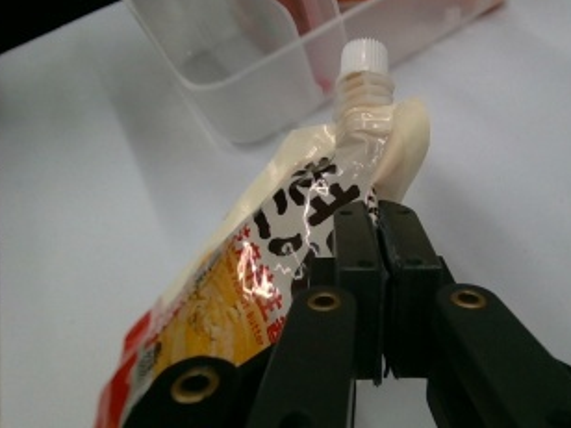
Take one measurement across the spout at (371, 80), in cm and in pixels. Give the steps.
Physical size ≈ 2.0 cm
Edge pixels: (338, 80), (390, 80)
Size in pixels = 390 - 338 = 52 px
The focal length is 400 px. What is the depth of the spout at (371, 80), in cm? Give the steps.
Depth = focal length * physical size / size in pixels = 400 * 2.0 / 52 = 15.4 cm
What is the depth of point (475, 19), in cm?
26.3
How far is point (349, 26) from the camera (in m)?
0.203
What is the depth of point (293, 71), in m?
0.204
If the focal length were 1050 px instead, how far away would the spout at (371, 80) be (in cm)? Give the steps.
Depth = focal length * physical size / size in pixels = 1050 * 2.0 / 52 = 40.4 cm
